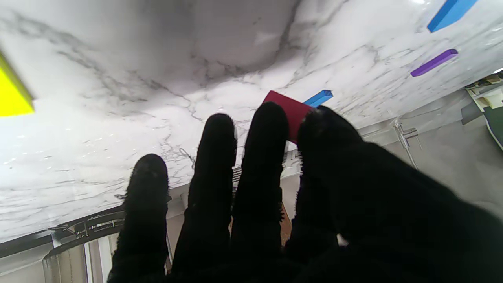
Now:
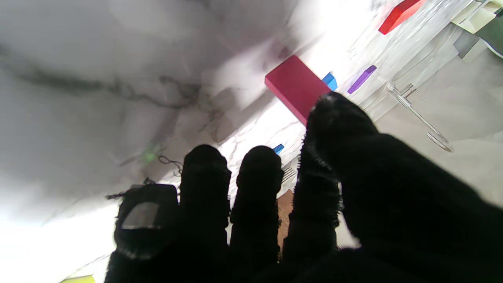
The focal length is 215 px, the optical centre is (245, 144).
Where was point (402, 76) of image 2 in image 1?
[410, 118]
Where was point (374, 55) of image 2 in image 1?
[476, 29]
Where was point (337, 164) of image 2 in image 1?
on the gripper
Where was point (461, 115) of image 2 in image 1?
[447, 174]
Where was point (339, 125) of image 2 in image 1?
on the gripper
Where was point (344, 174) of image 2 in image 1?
on the gripper
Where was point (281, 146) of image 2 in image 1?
[328, 95]
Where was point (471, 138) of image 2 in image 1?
hidden
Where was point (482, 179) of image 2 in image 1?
hidden
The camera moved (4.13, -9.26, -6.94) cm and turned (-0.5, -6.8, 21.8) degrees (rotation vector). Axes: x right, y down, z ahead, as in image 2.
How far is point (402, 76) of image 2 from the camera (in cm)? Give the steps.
In image 1: (410, 118)
Lens distortion: small
With the camera's turn undone = (410, 118) rotated by (0.5, 6.8, -21.8) degrees = (429, 43)
Parallax in y = 43 - 76 = -33 px
Pixels from centre = 43 - 144 = -101 px
Depth = (focal length * move down - pixels from centre * move ahead) / parallax = (215 * (-9.26) - (-101) * (-6.94)) / (-33) = (-1990.9 - 700.94) / (-33) = -2691.84 / (-33) = 81.6 cm
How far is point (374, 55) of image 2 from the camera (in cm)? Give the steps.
In image 1: (476, 29)
Lens distortion: too large to triangulate
Estimated depth: about 25.0 cm
